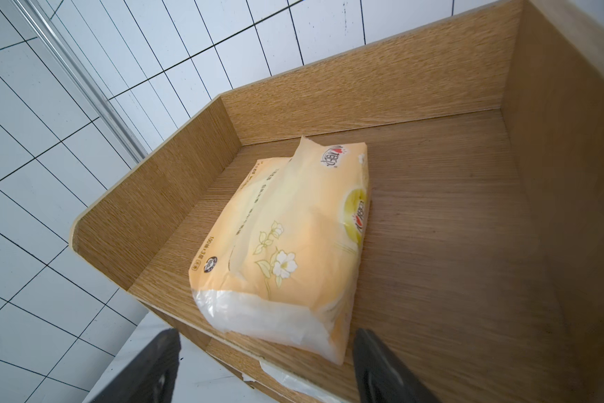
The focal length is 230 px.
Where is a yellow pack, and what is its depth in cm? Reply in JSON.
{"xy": [274, 270], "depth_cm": 12.3}
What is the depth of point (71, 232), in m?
0.20
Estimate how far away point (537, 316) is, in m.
0.11
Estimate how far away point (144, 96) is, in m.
0.53
